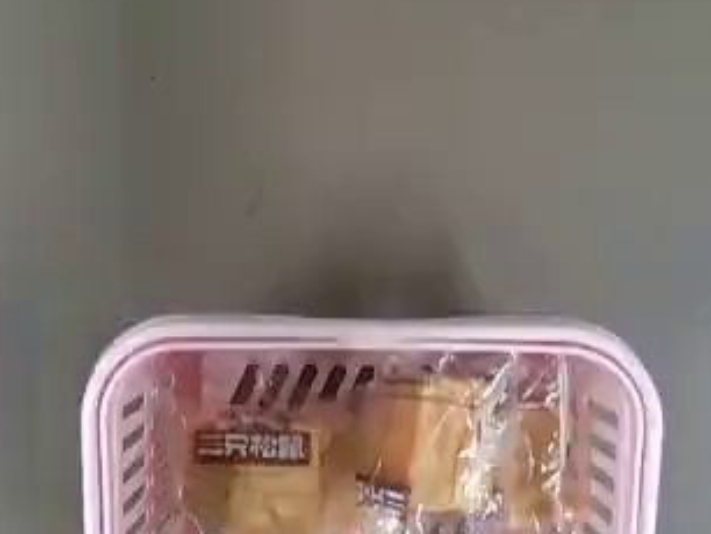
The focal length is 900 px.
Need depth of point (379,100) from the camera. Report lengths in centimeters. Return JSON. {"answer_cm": 56.6}
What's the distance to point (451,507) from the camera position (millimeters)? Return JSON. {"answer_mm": 455}
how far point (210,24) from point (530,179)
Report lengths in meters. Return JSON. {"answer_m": 0.220}
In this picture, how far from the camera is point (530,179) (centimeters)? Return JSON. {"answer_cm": 57.0}
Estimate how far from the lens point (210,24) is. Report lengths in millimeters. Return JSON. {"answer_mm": 562}
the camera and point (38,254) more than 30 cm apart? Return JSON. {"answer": true}
